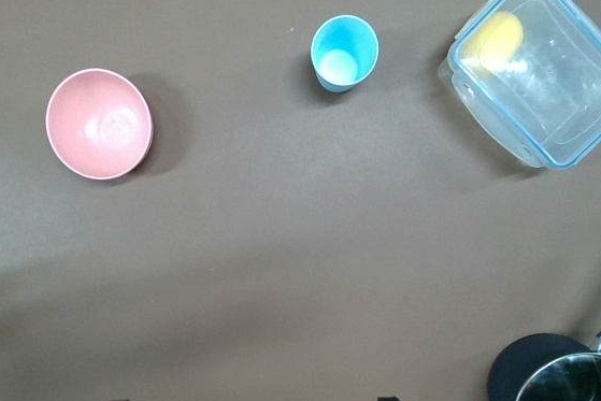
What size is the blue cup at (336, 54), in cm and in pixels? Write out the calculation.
Physical size: about 8.4 cm
Opposite edges: (314, 66), (376, 36)
Size in the image = sqrt((376 - 314)^2 + (66 - 36)^2) = 69 px
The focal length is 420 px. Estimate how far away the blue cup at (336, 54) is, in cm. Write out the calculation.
Depth = focal length * physical size / size in the image = 420 * 8.4 / 69 = 51.1 cm
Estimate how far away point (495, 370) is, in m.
0.59
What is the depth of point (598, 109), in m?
0.49
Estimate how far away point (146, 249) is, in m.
0.60
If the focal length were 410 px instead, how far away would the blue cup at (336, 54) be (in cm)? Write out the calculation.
Depth = focal length * physical size / size in the image = 410 * 8.4 / 69 = 49.9 cm
